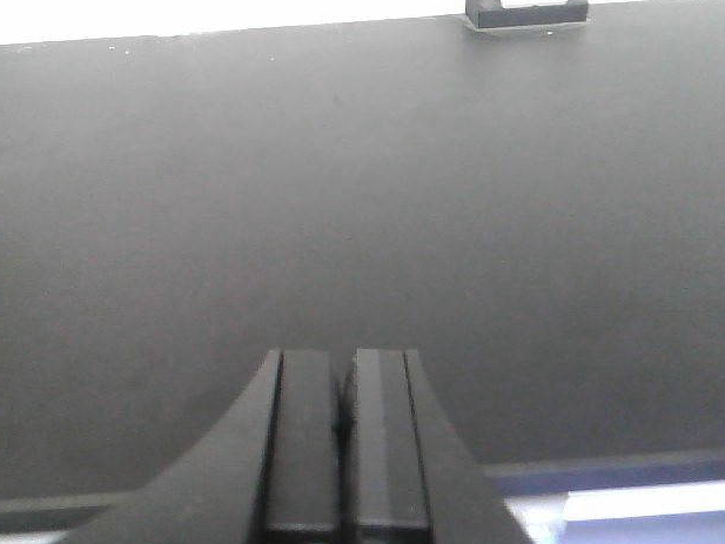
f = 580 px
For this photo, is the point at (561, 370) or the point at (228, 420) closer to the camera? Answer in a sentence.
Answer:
It's the point at (228, 420).
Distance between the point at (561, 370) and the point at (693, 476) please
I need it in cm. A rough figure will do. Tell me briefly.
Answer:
Roughly 7 cm.
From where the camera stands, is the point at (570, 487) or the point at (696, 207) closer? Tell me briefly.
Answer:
Closer: the point at (570, 487)
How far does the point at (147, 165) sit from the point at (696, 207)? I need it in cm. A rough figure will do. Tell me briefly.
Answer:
approx 45 cm
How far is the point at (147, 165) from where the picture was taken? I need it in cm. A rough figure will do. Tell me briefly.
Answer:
52 cm from the camera.
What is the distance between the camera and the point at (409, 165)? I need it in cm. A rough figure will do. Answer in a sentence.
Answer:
Its depth is about 49 cm.
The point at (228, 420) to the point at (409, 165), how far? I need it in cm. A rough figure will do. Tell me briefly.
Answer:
Estimated: 42 cm.
